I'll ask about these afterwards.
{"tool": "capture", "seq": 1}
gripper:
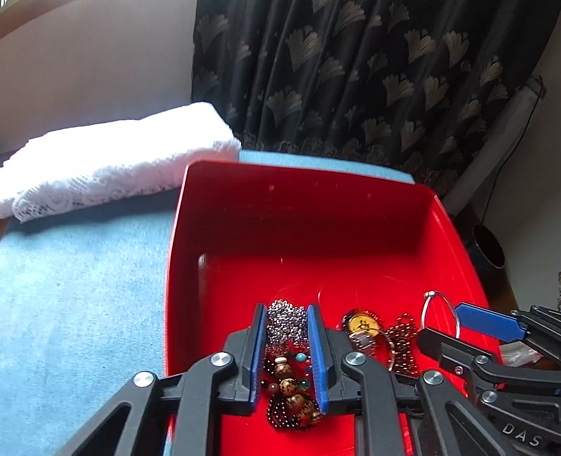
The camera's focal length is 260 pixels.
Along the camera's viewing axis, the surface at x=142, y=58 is 21.7 inches out.
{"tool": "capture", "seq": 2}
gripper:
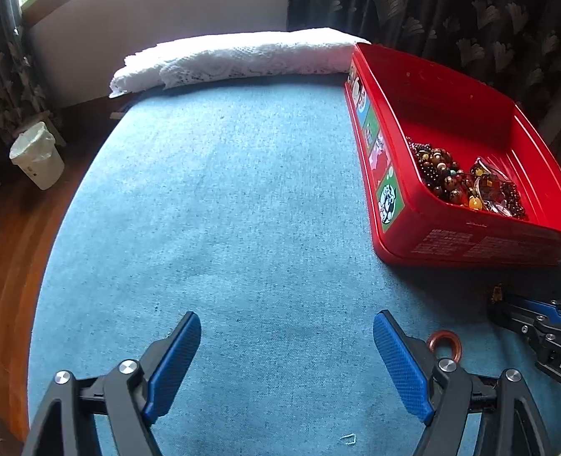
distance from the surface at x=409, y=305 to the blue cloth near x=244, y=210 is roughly 5.0 inches
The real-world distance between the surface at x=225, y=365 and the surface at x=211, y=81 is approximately 11.8 inches.
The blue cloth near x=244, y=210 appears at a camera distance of 6.9 inches.
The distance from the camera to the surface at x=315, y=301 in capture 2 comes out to 5.7 inches.
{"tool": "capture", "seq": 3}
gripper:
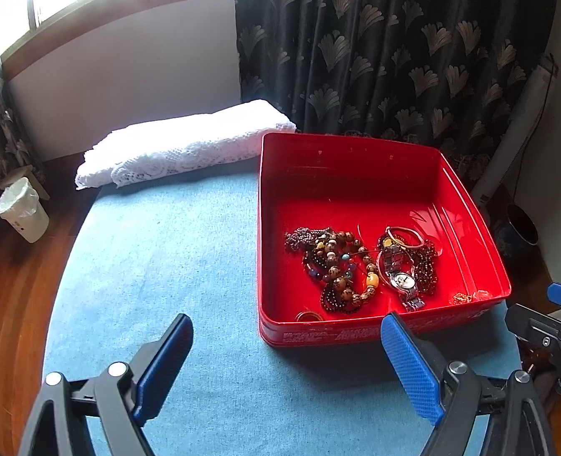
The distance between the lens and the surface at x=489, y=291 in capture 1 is 34.2 inches.
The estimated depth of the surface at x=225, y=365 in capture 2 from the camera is 4.8 inches.
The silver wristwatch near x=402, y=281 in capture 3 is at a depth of 9.2 inches.
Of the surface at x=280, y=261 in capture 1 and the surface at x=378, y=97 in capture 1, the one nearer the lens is the surface at x=280, y=261 in capture 1.
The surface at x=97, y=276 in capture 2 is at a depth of 5.7 inches.
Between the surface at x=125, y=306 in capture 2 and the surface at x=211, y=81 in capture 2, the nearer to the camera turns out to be the surface at x=125, y=306 in capture 2.
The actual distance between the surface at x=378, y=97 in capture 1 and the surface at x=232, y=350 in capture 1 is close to 37.2 inches.
